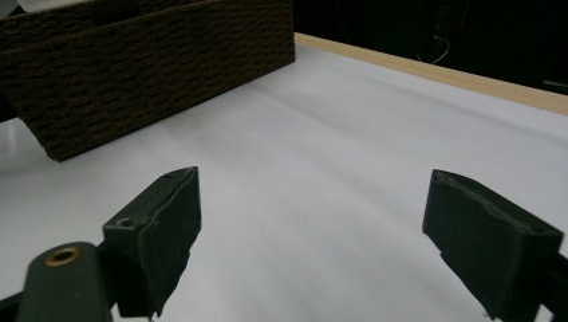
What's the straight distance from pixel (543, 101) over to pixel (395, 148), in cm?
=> 24.2
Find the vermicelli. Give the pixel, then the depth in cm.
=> vermicelli not visible
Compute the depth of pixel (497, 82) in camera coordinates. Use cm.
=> 42.9
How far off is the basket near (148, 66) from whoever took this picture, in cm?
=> 35.8
